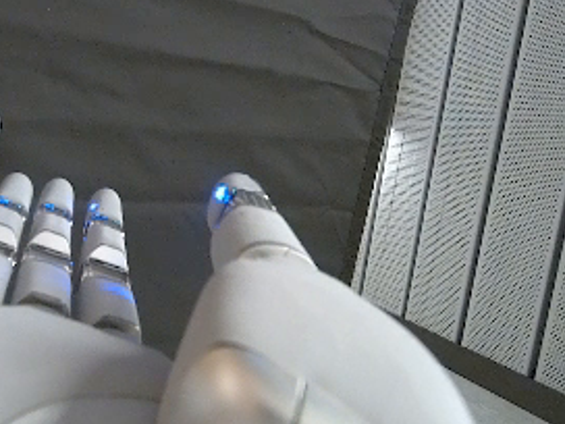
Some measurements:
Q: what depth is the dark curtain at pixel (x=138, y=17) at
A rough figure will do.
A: About 2 ft.
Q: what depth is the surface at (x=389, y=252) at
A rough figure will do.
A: About 6 ft.
